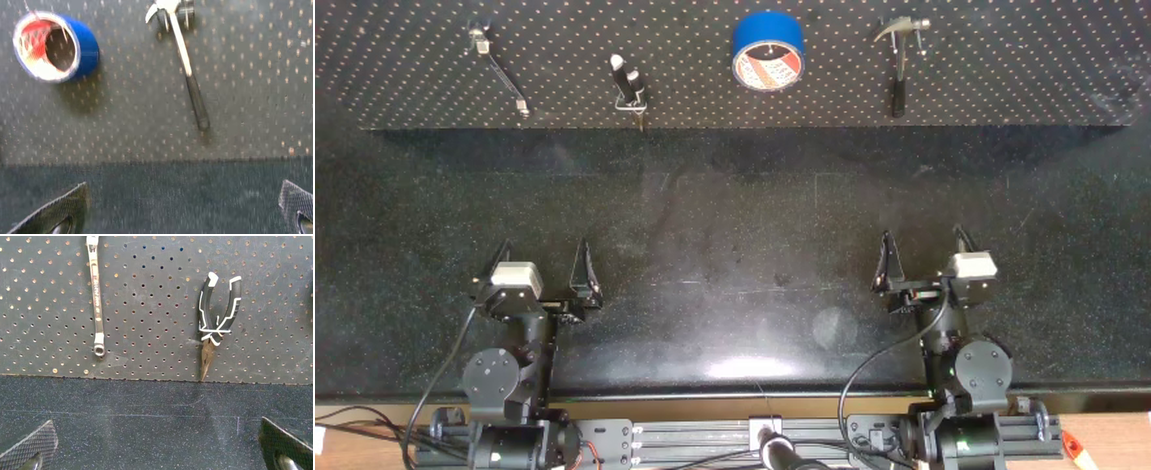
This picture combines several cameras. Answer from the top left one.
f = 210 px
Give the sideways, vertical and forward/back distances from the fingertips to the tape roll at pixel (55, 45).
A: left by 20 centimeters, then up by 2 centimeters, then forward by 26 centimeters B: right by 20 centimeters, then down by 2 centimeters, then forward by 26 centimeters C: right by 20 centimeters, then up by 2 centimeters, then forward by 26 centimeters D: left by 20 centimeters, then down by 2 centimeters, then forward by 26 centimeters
A
